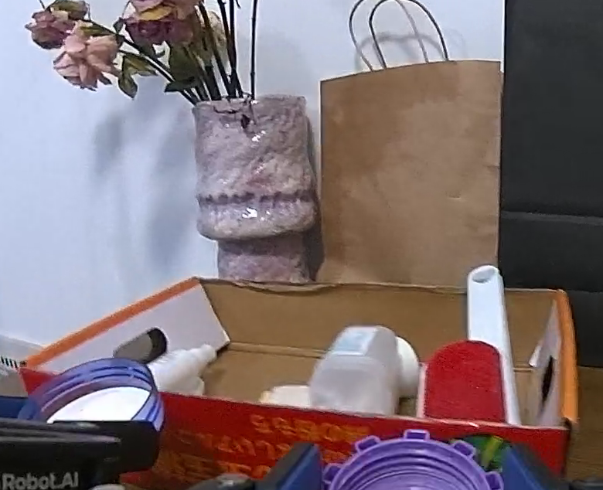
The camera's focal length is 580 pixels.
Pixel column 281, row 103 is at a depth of 23.0in.
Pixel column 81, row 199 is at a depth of 36.9in.
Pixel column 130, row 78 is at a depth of 23.8in.
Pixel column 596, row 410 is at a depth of 14.0in.
